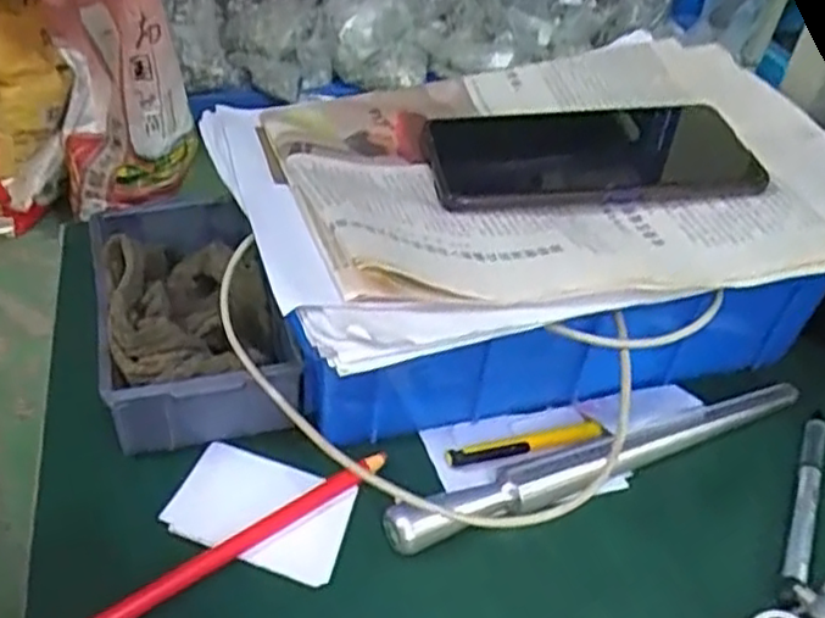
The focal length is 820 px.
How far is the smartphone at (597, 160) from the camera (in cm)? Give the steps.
Edge pixels: (429, 166), (748, 149)
Real size across the line of sight ≈ 16.4 cm
Size in the image = sqrt((748 - 429)^2 + (166 - 149)^2) = 319 px
Depth = focal length * real size / size in the image = 820 * 16.4 / 319 = 42.2 cm
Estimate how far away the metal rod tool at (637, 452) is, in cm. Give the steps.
Edge pixels: (385, 536), (796, 397)
Real size across the line of sight ≈ 21.2 cm
Size in the image = sqrt((796 - 385)^2 + (536 - 397)^2) = 434 px
Depth = focal length * real size / size in the image = 820 * 21.2 / 434 = 40.1 cm
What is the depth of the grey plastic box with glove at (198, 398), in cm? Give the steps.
Edge pixels: (193, 201), (193, 446)
Real size across the line of sight ≈ 13.2 cm
Size in the image = 446 - 201 = 245 px
Depth = focal length * real size / size in the image = 820 * 13.2 / 245 = 44.2 cm
